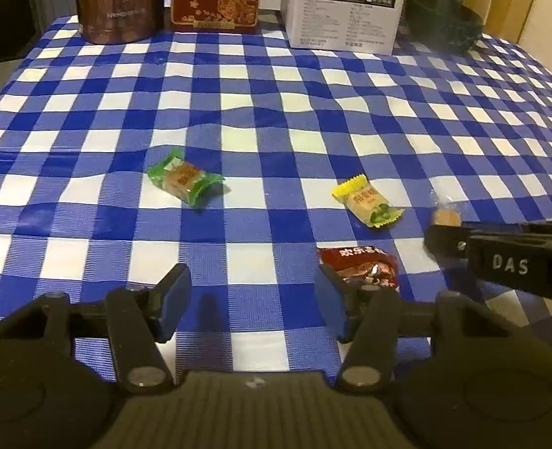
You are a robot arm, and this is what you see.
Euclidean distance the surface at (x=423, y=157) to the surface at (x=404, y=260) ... 11.3 cm
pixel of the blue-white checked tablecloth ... (x=264, y=107)
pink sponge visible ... nope
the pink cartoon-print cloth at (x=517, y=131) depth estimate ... no pink cartoon-print cloth in view
